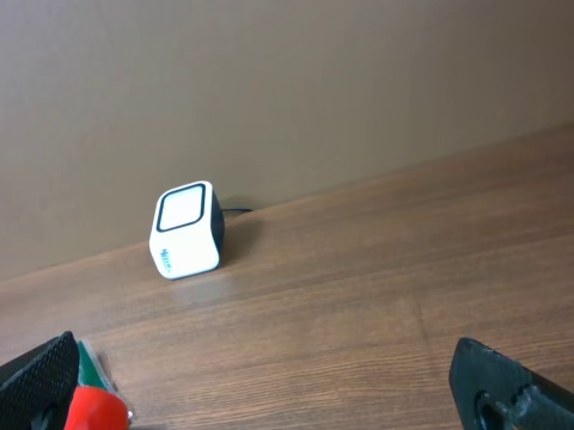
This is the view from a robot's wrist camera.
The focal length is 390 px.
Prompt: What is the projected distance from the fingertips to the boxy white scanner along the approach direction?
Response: 15.1 in forward.

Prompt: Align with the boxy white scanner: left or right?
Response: The answer is left.

